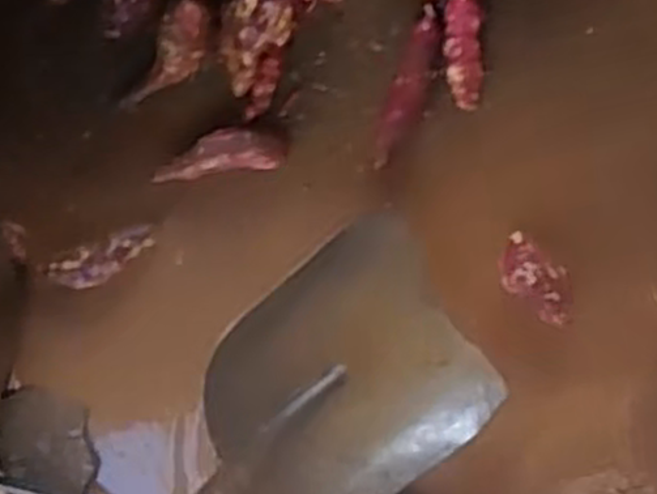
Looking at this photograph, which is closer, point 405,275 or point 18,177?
point 405,275

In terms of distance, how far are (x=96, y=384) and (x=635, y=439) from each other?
647 mm

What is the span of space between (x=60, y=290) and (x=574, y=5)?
2.321 feet

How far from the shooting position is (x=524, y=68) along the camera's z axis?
117.9 cm

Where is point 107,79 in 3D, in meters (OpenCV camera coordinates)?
(-0.268, -0.204, 1.189)

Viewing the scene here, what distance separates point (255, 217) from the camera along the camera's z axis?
4.062ft

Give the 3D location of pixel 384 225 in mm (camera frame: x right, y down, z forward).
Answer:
(62, -25, 1140)

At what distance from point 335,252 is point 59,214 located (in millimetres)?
401

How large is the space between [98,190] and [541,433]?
0.613m

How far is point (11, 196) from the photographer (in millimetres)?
1283

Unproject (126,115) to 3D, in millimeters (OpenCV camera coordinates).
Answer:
(-249, -161, 1207)

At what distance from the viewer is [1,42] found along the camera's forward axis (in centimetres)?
119.4

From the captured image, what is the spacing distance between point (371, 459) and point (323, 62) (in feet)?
1.507

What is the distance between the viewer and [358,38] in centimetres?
118.5

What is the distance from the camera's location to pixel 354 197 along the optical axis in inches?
47.97

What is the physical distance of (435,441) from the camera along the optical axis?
42.89 inches

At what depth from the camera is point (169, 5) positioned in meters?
1.129

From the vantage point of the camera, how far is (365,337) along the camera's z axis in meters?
1.112

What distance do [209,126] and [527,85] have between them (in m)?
0.378
